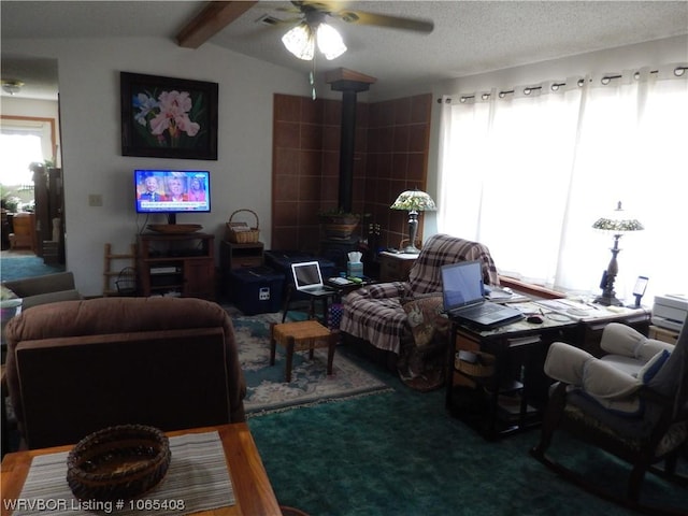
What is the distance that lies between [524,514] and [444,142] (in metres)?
3.35

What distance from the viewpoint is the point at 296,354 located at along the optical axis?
377 centimetres

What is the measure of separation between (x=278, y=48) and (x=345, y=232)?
6.28ft

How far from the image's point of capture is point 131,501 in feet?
3.96

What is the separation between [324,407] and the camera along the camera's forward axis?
2.96 meters

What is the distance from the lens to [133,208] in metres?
4.95

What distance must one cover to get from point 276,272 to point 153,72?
7.46ft

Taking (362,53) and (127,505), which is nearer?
(127,505)

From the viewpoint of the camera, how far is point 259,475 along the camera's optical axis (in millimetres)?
1396

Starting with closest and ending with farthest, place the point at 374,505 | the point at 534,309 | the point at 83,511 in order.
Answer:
the point at 83,511, the point at 374,505, the point at 534,309

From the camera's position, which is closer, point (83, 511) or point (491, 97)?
point (83, 511)

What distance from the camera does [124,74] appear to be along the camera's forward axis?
466cm

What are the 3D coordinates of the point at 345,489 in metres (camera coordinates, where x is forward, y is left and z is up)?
(2.22, -0.01, -1.03)

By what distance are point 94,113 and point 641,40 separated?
4.47m

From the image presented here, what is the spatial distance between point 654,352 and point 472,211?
220 centimetres

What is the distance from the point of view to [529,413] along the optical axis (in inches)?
111

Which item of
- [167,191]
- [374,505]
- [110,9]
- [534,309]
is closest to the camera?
[374,505]

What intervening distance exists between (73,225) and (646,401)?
4765 millimetres

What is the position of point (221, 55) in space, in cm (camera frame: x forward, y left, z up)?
(510, 125, 208)

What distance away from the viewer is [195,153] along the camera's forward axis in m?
5.09

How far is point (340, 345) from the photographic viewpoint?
4027mm

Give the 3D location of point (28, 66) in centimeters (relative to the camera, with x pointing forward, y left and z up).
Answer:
(491, 312, 190)

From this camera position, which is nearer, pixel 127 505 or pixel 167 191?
pixel 127 505
